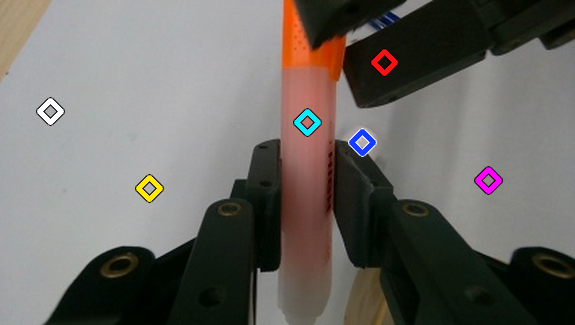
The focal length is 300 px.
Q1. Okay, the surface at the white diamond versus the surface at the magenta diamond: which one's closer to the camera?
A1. the surface at the magenta diamond

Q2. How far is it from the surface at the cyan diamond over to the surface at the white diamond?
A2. ~25.8 centimetres

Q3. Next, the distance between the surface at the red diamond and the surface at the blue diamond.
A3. ~9.3 centimetres

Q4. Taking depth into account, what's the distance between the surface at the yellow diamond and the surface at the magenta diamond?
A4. ~23.8 centimetres

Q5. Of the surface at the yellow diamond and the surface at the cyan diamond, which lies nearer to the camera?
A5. the surface at the cyan diamond

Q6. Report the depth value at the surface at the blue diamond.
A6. ~18.6 centimetres

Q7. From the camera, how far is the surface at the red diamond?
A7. ~9.6 centimetres

